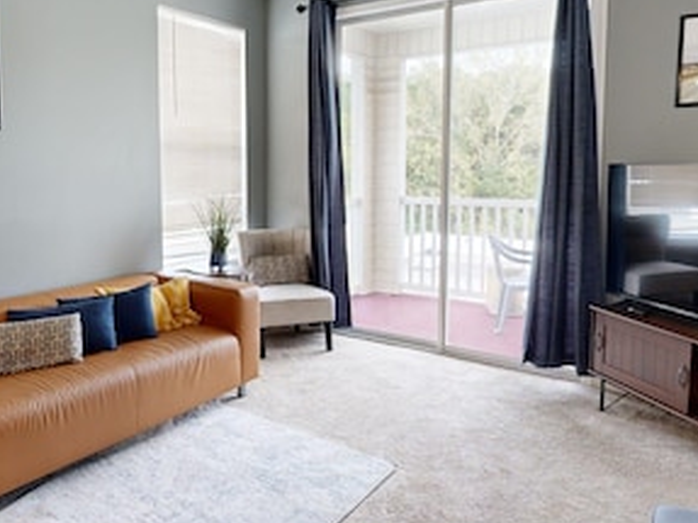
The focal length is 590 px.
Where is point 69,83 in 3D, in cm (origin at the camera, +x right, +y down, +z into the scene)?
(-158, -100, 307)

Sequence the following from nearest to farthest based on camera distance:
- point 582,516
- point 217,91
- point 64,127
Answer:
point 582,516
point 64,127
point 217,91

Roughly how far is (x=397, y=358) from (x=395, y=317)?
0.93m

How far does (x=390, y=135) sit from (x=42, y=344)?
3.64m

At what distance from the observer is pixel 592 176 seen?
11.1ft

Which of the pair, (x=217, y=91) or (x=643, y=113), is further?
(x=217, y=91)

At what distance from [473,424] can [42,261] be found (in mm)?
2421

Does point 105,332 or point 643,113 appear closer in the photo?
point 105,332

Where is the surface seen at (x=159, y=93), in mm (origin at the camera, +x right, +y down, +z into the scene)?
(-1253, -1102, 3647)

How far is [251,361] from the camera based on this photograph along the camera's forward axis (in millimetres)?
3266

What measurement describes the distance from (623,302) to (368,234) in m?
2.49

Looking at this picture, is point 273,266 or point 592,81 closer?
point 592,81

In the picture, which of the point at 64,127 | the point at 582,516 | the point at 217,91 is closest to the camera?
the point at 582,516

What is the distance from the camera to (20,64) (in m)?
2.82

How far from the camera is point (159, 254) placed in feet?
12.4

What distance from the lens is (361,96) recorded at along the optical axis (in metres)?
5.20

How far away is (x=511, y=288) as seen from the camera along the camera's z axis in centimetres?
456

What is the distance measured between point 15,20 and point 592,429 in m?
3.55

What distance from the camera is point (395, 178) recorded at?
5.37 m

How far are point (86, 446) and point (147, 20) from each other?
2516 millimetres

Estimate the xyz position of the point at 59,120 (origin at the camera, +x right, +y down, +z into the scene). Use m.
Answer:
(-1.61, -0.78, 3.04)

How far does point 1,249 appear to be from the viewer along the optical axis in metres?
2.86

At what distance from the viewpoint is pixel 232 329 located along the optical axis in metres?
3.19
